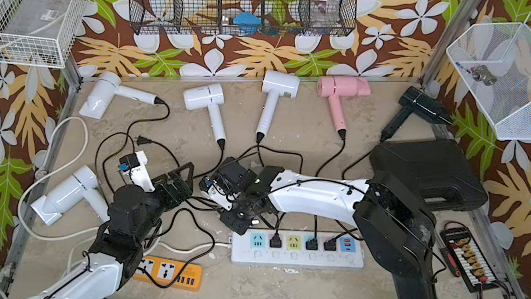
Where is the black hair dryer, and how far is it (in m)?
(417, 101), 1.109 m
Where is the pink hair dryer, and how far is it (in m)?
(333, 87), 1.136 m
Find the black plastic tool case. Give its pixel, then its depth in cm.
(448, 181), 91.9 cm
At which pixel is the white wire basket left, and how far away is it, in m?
(35, 19), 0.865 m
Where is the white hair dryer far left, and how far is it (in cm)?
(107, 85), 114.2 cm
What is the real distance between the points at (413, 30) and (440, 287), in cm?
72.2
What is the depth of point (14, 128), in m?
0.94
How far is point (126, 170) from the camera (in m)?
0.76
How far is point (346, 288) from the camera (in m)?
0.83
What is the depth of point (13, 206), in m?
0.93
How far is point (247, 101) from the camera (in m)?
1.17
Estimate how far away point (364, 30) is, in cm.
112.8
